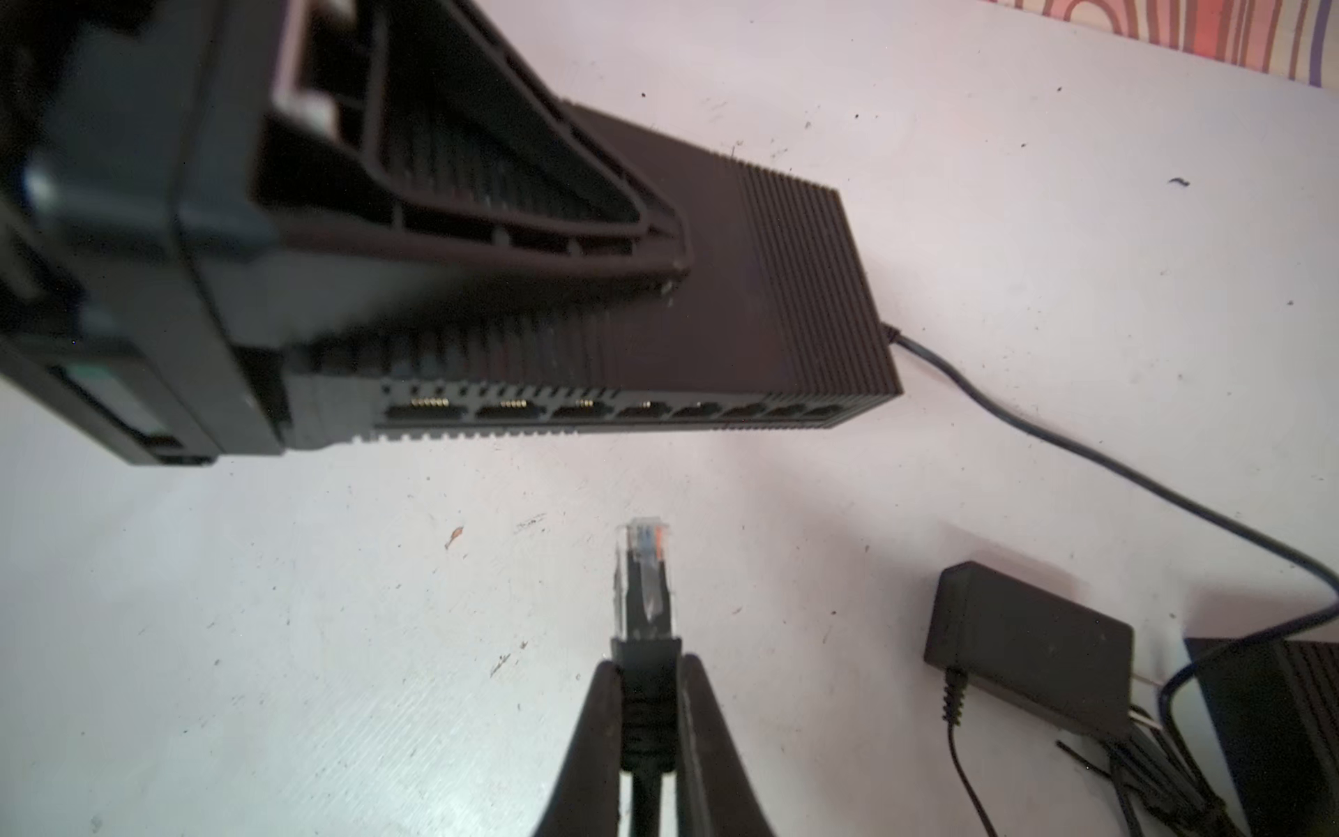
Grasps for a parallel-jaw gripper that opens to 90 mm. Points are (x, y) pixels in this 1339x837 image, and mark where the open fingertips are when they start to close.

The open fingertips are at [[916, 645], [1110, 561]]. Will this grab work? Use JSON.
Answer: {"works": false, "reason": "slips"}

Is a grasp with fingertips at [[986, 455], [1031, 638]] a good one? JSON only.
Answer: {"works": false, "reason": "finger_hits_object"}

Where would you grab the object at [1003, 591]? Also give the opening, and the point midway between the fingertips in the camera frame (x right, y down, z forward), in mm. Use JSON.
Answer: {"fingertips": [[981, 547], [1020, 760]], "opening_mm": 66, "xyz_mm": [129, 78, 169]}

